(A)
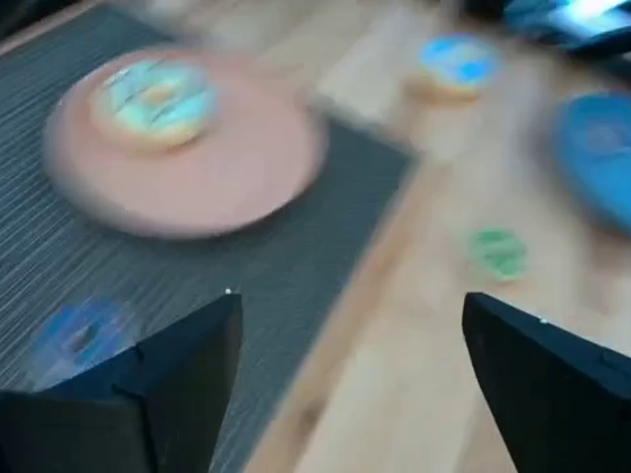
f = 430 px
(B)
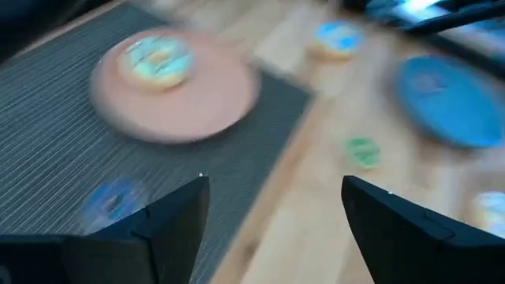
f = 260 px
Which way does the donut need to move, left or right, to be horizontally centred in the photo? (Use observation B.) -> Right.
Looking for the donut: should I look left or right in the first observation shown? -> Left.
